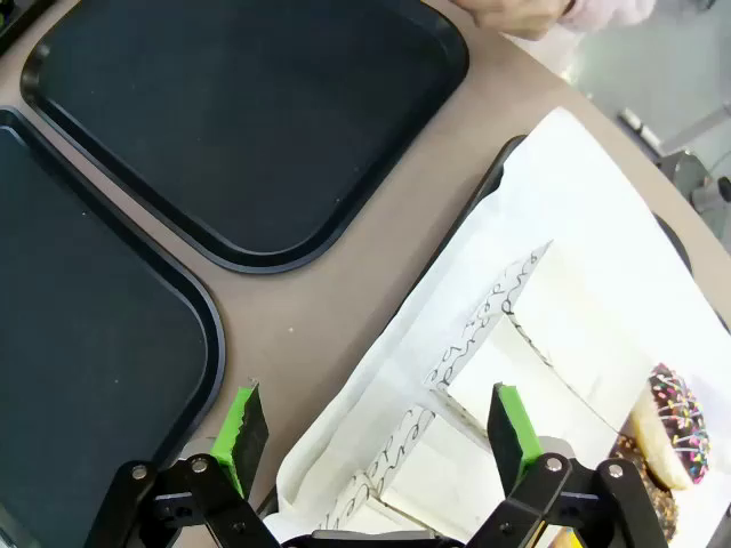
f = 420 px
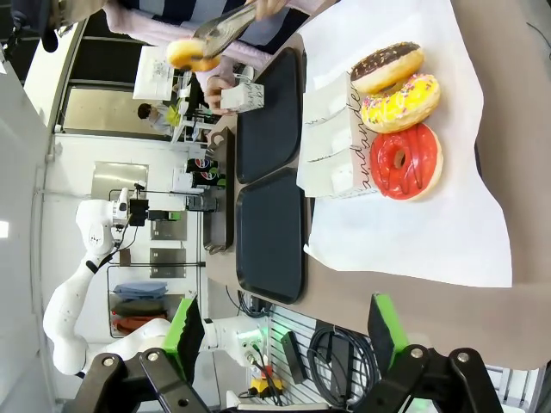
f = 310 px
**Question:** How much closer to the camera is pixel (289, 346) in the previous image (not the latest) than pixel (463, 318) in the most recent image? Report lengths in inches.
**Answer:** 3.1 inches.

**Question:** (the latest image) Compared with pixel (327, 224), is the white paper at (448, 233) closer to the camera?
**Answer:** Yes.

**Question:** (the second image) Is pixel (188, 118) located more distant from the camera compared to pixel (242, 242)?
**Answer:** Yes.

